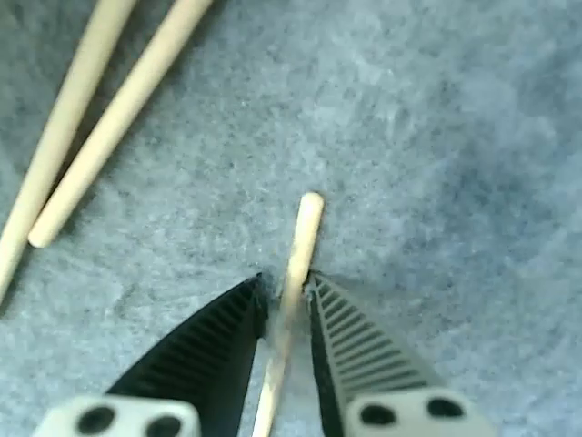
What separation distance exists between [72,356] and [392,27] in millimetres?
132

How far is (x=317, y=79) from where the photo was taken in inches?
3.71

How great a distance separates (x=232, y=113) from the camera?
0.098 meters

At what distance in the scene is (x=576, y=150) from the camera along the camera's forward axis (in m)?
0.099

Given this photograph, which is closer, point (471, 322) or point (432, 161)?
point (432, 161)

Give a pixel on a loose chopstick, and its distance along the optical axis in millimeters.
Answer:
[303, 238], 112 millimeters

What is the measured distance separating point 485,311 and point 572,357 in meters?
0.038

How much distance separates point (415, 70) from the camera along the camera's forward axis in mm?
93

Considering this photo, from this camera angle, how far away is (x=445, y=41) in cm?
9.0

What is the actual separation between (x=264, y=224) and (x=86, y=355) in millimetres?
74

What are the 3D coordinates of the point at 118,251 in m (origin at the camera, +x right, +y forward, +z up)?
(-0.048, 0.116, -0.010)

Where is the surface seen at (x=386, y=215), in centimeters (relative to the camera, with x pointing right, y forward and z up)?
(2.6, 11.0, 0.1)

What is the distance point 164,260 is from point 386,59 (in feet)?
0.259

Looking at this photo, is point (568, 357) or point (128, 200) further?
point (568, 357)

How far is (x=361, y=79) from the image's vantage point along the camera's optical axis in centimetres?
9.4

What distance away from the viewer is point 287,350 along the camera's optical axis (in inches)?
5.26

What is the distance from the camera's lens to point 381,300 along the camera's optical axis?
0.123 meters

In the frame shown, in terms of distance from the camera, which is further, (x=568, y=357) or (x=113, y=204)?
(x=568, y=357)
